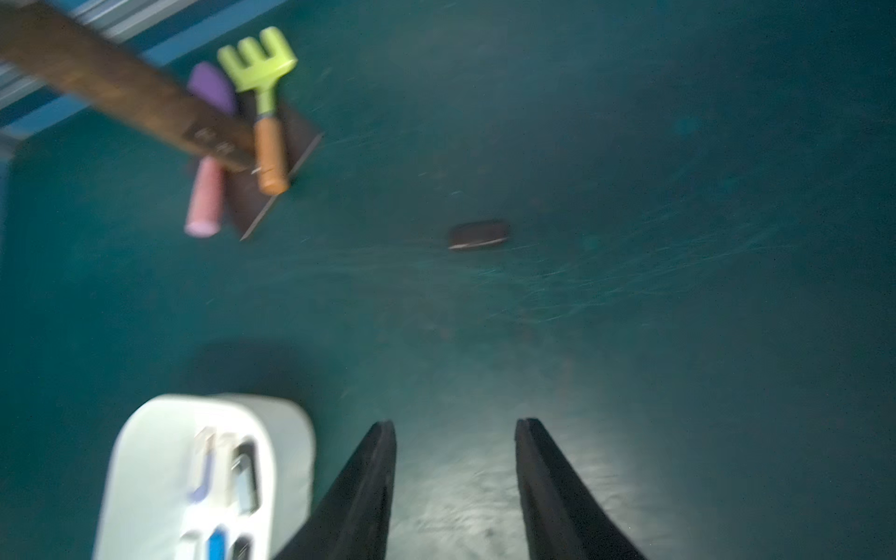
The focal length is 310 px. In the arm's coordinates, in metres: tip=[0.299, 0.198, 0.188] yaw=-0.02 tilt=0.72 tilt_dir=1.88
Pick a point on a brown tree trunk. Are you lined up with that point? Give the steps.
Brown tree trunk: pixel (120, 92)
Where the gripper would land if it went straight down: (506, 381)
Error right in the picture ≈ -0.285 m
Error up in the picture ≈ 0.207 m
Picture right, in the arm's axes = (cos(yaw), sin(yaw)) = (cos(-0.02), sin(-0.02)) = (1.000, -0.020)
Picture up, in the arm's axes = (-sin(yaw), cos(yaw)) = (0.020, 1.000)
Move = error right × picture right + error up × picture up = -0.285 × (1.000, -0.020) + 0.207 × (0.020, 1.000) = (-0.281, 0.213) m
Goal = tip + move = (0.299, 0.198) + (-0.281, 0.213) = (0.018, 0.411) m
Length of the move = √((-0.281)² + 0.213²) = 0.353 m
Lined up (within 0.02 m)? 0.353 ≥ 0.02, so no
